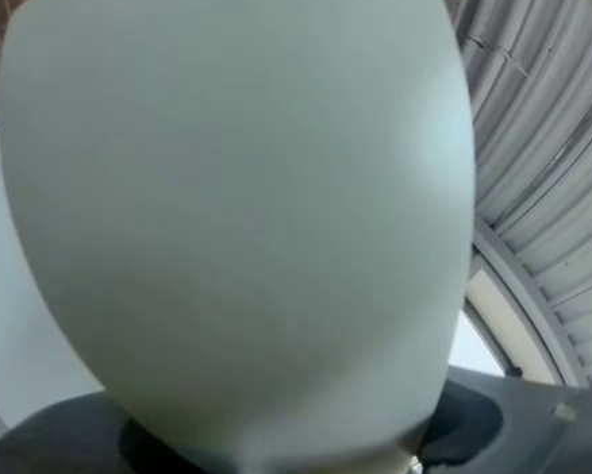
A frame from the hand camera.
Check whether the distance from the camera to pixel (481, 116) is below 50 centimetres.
No

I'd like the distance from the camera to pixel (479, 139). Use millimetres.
1043 millimetres, roughly.

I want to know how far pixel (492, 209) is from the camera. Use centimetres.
The depth is 113.8 centimetres.

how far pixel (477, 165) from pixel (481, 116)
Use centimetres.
Roughly 34.6 centimetres.

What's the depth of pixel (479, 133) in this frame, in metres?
I'd estimate 1.023 metres.

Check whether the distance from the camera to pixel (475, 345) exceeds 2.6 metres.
No

